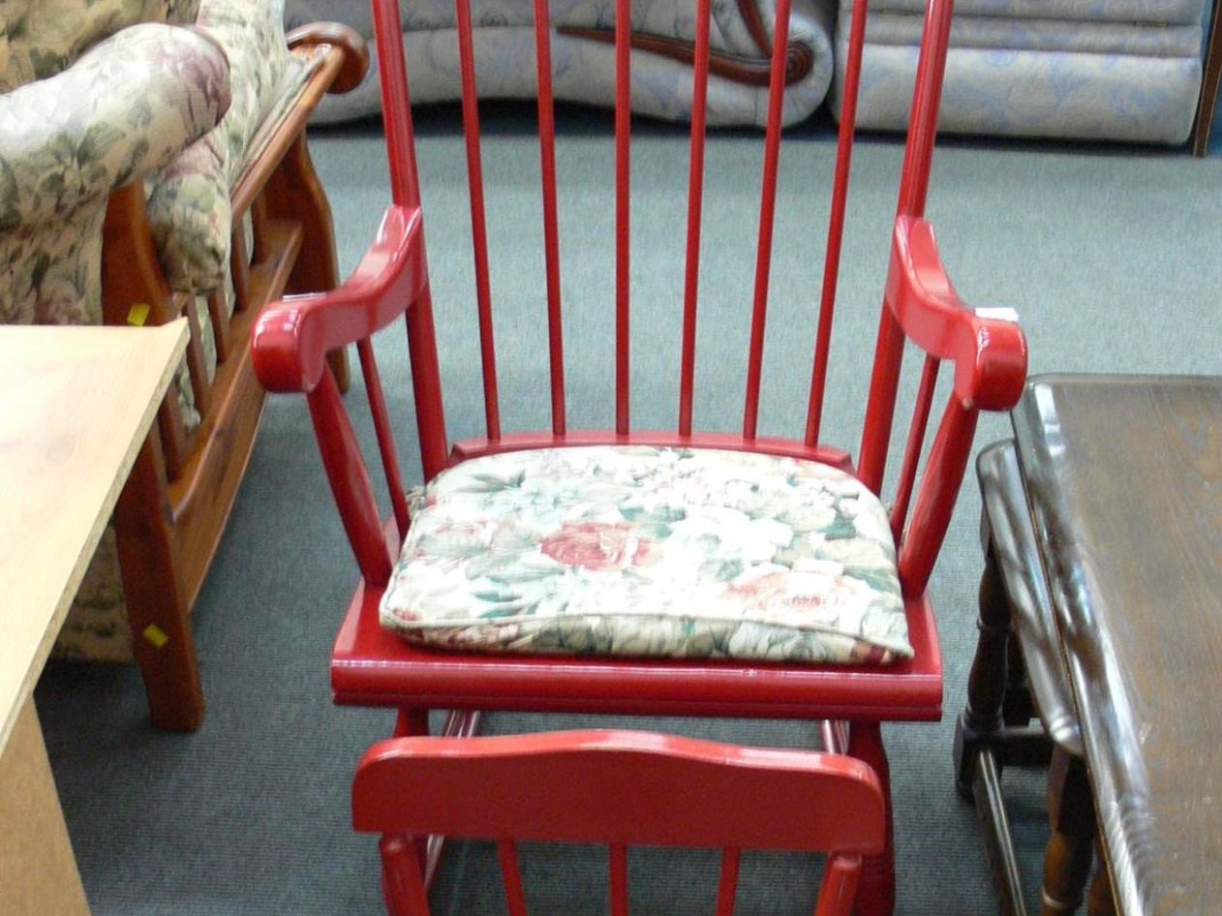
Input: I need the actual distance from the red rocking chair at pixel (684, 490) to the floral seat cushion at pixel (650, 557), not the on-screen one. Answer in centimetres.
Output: 10.4 cm
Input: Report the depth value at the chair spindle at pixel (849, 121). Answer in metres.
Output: 2.027 m
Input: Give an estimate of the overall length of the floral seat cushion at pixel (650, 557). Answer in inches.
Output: 15.0 in
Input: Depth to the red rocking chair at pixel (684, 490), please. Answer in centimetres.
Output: 200.0 cm
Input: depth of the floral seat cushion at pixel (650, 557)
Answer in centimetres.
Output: 191.6 cm
